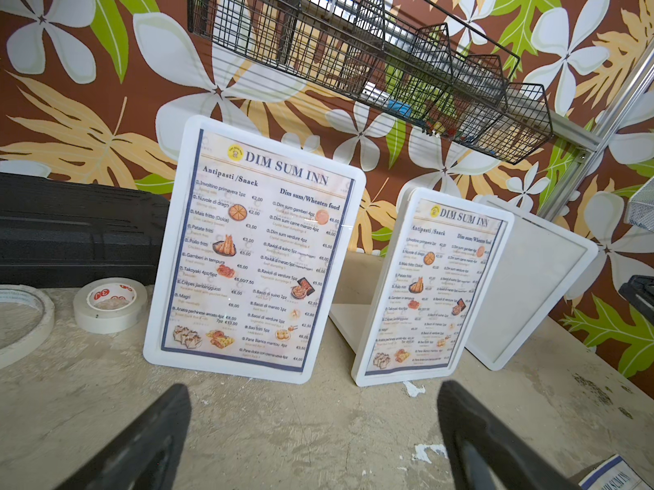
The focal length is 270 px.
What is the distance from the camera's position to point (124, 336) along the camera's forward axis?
273 millimetres

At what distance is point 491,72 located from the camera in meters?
0.532

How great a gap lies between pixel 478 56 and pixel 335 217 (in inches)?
19.62

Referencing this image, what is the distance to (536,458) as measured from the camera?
66mm

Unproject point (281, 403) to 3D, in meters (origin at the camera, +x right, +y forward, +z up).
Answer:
(-0.047, 0.275, -0.149)

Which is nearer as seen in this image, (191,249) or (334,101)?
(191,249)

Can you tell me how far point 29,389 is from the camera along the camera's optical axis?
0.208 meters

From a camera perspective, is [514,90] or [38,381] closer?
[38,381]

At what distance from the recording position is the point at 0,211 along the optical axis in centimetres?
25.7

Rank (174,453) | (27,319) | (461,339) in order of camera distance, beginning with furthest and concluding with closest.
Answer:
(461,339) > (27,319) > (174,453)

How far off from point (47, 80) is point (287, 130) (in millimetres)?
361

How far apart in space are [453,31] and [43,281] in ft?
2.295

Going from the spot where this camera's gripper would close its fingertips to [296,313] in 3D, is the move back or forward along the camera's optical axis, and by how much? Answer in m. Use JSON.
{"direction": "forward", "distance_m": 0.185}

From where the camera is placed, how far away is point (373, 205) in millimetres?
645

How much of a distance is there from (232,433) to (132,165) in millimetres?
450

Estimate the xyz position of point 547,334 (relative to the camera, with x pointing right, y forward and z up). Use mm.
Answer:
(480, 622, -183)

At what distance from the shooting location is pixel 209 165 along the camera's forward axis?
0.780 ft

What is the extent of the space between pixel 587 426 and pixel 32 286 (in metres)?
0.719

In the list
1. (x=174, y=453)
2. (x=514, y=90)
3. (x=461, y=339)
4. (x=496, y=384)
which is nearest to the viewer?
(x=174, y=453)

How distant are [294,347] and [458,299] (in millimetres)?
207

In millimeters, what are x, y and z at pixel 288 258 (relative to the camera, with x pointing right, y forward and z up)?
(-38, 268, -12)

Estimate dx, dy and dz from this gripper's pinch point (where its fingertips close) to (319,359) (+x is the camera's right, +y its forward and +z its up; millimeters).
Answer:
(-6, 244, -82)

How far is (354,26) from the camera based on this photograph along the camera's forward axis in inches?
17.08

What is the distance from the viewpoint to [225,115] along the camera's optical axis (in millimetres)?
475

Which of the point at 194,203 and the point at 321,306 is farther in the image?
the point at 321,306

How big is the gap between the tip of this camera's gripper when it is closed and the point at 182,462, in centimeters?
18.7

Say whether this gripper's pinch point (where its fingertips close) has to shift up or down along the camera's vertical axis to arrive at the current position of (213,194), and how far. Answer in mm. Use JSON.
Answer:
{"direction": "up", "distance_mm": 92}
